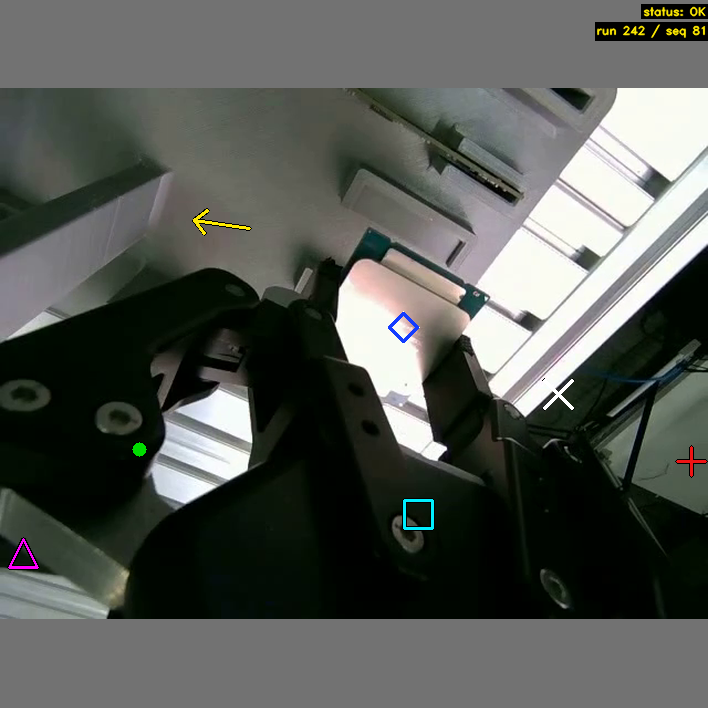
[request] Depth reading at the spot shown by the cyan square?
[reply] Looks like 7.0 cm.
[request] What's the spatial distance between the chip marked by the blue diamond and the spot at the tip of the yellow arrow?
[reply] Straight line: 11.0 cm.
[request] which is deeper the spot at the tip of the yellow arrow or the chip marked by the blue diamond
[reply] The spot at the tip of the yellow arrow is farther.
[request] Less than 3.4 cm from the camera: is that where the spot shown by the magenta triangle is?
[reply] No
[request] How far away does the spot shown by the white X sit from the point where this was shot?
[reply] The depth is 127.1 cm.
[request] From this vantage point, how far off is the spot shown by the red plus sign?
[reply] The spot shown by the red plus sign sits about 124.3 cm away.
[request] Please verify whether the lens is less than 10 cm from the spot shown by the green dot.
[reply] Yes
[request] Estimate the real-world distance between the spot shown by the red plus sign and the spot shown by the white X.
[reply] ~42.1 cm
